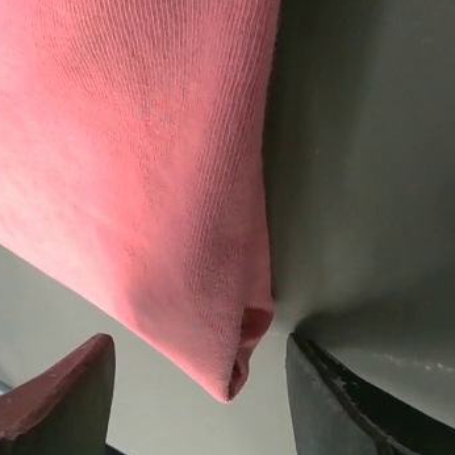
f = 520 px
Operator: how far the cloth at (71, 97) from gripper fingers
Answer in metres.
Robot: about 0.075 metres
